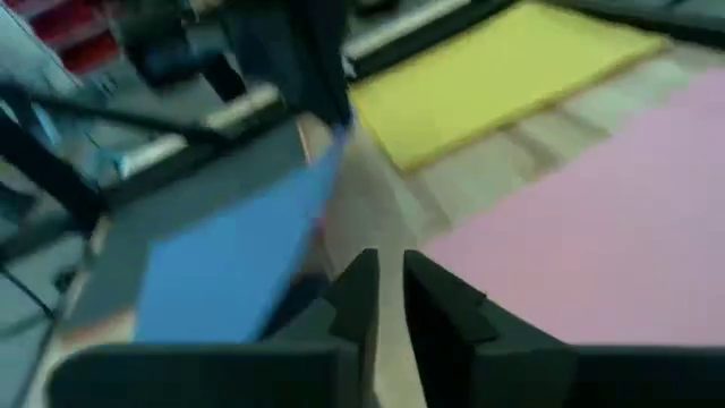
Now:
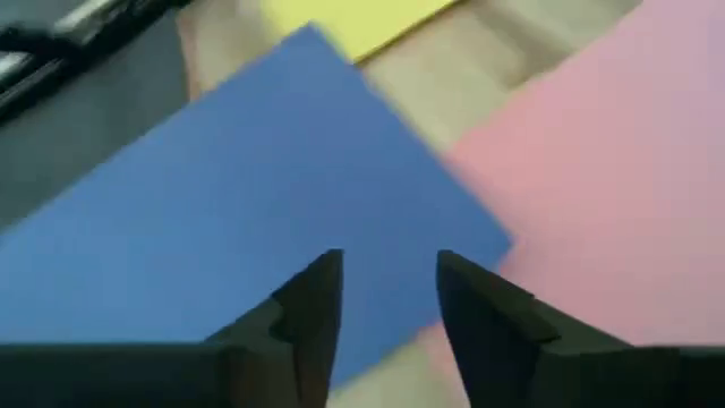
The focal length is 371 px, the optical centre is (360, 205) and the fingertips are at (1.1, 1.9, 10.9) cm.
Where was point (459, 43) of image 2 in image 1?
[495, 153]
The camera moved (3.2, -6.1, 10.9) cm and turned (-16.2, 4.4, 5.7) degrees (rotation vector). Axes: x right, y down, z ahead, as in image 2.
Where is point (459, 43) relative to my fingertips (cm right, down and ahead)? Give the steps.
In image 1: (495, 153)
Lens distortion: small, but the shift is too small to rely on once the turn is undone
Depth by eye ≈ 23.3 cm
Right of the camera = (x - centre x) * depth / focal length = (459 - 360) * 23.3 / 371 = 6.2 cm
Down from the camera = (y - centre y) * depth / focal length = (43 - 205) * 23.3 / 371 = -10.2 cm
From the fingertips = (right, down, depth) - fingertips = (6.2, -10.2, 23.3) - (1.1, 1.9, 10.9) = (5.1, -12.1, 12.4) cm
Is that point where the fingertips would close? no
